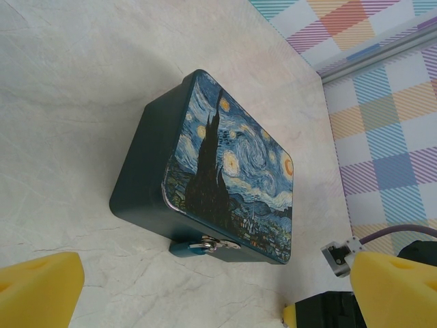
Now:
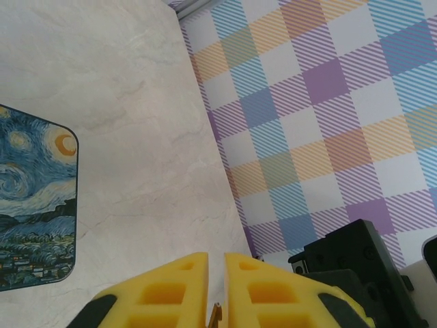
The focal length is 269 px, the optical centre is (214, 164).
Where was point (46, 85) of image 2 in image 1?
hidden
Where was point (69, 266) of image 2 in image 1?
[288, 255]
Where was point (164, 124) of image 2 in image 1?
[311, 170]
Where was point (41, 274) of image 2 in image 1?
[278, 253]
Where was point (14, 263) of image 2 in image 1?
[269, 239]
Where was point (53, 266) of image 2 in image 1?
[282, 251]
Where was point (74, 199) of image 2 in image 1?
[291, 208]
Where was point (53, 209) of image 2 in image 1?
[283, 210]
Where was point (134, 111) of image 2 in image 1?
[294, 154]
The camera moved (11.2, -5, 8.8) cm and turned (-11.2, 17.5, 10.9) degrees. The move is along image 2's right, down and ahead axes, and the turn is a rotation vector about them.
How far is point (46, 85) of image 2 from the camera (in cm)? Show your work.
In image 1: hidden, so can't triangulate
Estimated depth ≈ 31.8 cm
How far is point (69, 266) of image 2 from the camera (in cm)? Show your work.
In image 1: (288, 255)
Lens distortion: small
Without the rotation = (288, 255) rotated by (11.2, -17.5, -10.9) degrees = (213, 190)
Parallax in x = 213 - 69 = 144 px
Pixels from centre = 213 - 214 = -1 px
Depth = (focal length · move right - pixels from centre · move ahead) / parallax = (269 · 11.2 - (-1) · 8.8) / 144 = (3012.8 - (-8.8)) / 144 = 3021.6 / 144 = 21.0 cm
